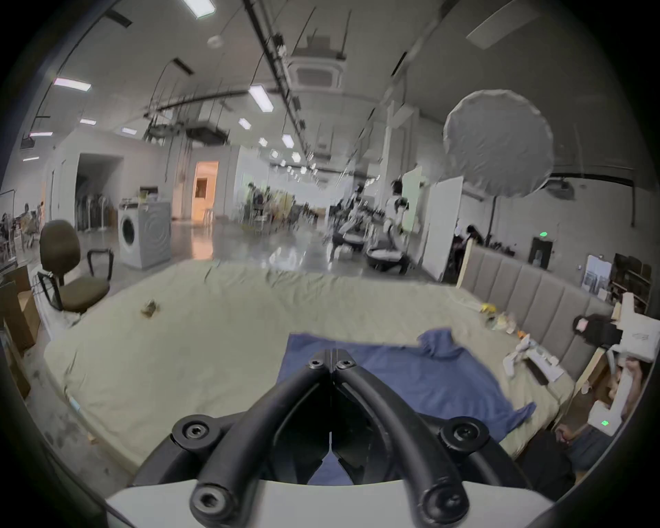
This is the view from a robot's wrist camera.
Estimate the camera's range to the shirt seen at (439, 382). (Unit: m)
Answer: Close to 0.431 m.
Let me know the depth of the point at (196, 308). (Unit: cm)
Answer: I'd estimate 59.1 cm.
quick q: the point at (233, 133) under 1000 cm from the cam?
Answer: Yes
